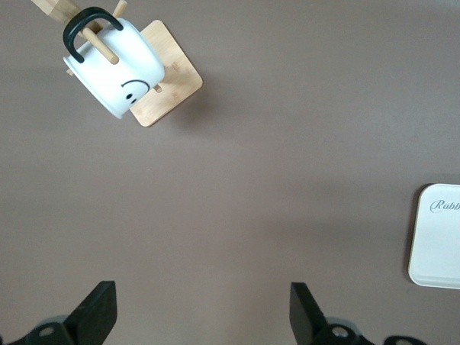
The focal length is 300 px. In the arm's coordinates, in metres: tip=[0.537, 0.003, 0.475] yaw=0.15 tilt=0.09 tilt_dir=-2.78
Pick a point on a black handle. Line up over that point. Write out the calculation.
Black handle: pixel (91, 13)
Going straight down, the gripper lands at: (236, 191)
Offset right in the image ≈ -0.131 m
Offset up in the image ≈ 0.224 m
Image right, in the arm's axes = (cos(yaw), sin(yaw)) = (cos(0.15), sin(0.15)) = (0.989, 0.149)
Image up, in the arm's axes = (-sin(yaw), cos(yaw)) = (-0.149, 0.989)
Move = offset right × image right + offset up × image up = -0.131 × (0.989, 0.149) + 0.224 × (-0.149, 0.989) = (-0.163, 0.202) m
Target = tip + move = (0.537, 0.003) + (-0.163, 0.202) = (0.374, 0.205) m
Distance to move = √((-0.163)² + 0.202²) = 0.260 m
Lined up to begin with (within 0.02 m)? 0.260 ≥ 0.02, so no
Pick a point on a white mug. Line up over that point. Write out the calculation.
White mug: pixel (118, 84)
Going straight down, the gripper lands at: (236, 191)
Offset right in the image ≈ -0.120 m
Offset up in the image ≈ 0.161 m
Image right, in the arm's axes = (cos(yaw), sin(yaw)) = (cos(0.15), sin(0.15)) = (0.989, 0.149)
Image up, in the arm's axes = (-sin(yaw), cos(yaw)) = (-0.149, 0.989)
Move = offset right × image right + offset up × image up = -0.120 × (0.989, 0.149) + 0.161 × (-0.149, 0.989) = (-0.143, 0.141) m
Target = tip + move = (0.537, 0.003) + (-0.143, 0.141) = (0.394, 0.144) m
Distance to move = √((-0.143)² + 0.141²) = 0.201 m
Lined up to begin with (within 0.02 m)? 0.201 ≥ 0.02, so no
